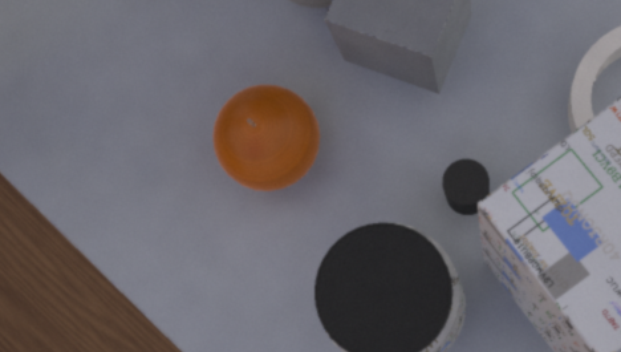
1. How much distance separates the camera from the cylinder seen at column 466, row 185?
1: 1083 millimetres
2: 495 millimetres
2
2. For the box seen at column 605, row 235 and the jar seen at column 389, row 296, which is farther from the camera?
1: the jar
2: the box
1
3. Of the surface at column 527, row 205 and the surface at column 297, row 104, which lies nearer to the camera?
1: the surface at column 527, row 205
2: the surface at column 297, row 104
1
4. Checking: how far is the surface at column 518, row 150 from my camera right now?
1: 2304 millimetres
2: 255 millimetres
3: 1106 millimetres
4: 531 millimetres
4
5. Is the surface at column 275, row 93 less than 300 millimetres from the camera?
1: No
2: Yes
1
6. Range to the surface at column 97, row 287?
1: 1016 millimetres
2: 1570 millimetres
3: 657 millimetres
2
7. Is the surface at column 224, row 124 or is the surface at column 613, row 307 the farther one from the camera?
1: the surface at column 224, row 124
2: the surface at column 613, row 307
1
